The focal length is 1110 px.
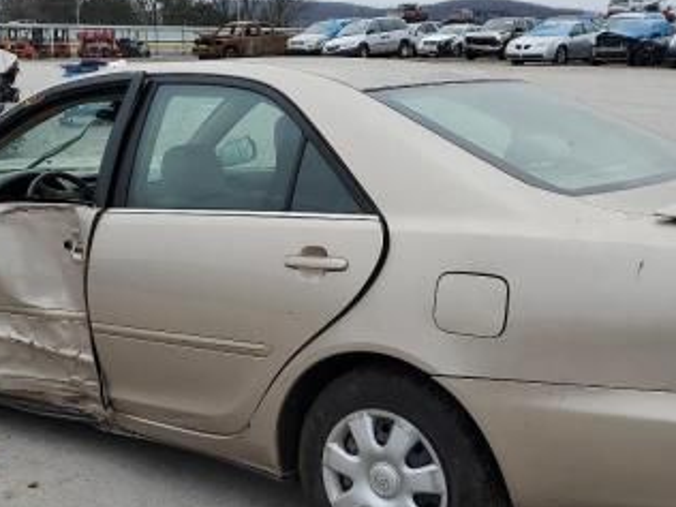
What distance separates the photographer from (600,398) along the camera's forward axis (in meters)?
2.73

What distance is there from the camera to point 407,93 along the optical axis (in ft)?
11.6

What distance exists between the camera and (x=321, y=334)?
315 cm

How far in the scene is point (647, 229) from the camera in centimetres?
278

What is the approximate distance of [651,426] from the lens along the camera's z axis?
2.67 metres

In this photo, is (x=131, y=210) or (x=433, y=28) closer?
(x=131, y=210)

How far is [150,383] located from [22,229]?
0.79 metres

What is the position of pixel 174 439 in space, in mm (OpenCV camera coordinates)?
(-549, 624, 3681)

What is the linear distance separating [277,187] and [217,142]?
1.20 ft

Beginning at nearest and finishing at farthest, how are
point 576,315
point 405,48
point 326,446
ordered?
point 576,315 → point 326,446 → point 405,48

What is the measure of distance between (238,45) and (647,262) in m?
41.1

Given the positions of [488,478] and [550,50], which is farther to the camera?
[550,50]

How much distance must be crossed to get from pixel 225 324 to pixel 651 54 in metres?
34.6

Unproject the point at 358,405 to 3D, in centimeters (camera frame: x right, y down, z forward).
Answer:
(6, 43, 312)

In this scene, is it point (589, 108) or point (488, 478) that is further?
point (589, 108)

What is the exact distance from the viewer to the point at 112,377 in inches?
148

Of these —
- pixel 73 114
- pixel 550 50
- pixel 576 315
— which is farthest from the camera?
pixel 550 50

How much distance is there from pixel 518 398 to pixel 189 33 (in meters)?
63.6

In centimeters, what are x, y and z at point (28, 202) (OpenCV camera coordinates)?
(-111, -18, 397)

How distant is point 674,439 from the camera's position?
8.68 feet

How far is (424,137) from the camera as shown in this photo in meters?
3.22

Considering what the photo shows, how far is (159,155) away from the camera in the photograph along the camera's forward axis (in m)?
3.71

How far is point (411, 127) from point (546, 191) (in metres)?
0.47
